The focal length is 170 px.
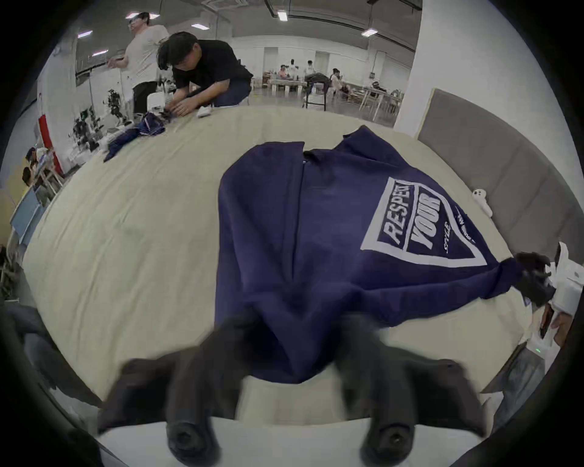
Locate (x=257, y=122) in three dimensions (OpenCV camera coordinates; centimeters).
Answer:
(-12.1, -39.4, 51.9)

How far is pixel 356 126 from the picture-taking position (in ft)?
2.072

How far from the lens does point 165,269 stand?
0.576 ft

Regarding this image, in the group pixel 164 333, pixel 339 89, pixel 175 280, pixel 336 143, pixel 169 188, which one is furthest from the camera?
pixel 339 89

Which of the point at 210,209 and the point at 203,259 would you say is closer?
the point at 203,259

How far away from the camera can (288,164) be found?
0.284m

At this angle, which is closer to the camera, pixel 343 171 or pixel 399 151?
pixel 343 171

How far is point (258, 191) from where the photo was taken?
241 millimetres

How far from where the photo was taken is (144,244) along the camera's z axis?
19.1cm

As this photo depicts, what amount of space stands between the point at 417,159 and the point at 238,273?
705 millimetres

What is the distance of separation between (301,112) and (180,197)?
709 millimetres

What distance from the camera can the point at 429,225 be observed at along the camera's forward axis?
20.7 cm

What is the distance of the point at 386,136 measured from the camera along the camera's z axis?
2.032 ft

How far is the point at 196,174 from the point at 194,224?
13.7cm

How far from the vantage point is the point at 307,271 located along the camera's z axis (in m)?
0.171

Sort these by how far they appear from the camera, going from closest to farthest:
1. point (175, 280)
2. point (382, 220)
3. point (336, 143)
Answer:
point (175, 280) < point (382, 220) < point (336, 143)

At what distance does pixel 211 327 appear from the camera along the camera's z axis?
145mm

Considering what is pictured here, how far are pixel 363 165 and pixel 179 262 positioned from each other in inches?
13.61

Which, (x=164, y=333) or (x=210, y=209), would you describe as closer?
(x=164, y=333)

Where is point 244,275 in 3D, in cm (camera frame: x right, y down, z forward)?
(-4.0, 3.4, 13.7)

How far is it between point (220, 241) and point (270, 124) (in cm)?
48.6

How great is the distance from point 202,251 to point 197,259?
0.012 m

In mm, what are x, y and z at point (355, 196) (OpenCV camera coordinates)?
(96, -57, 250)
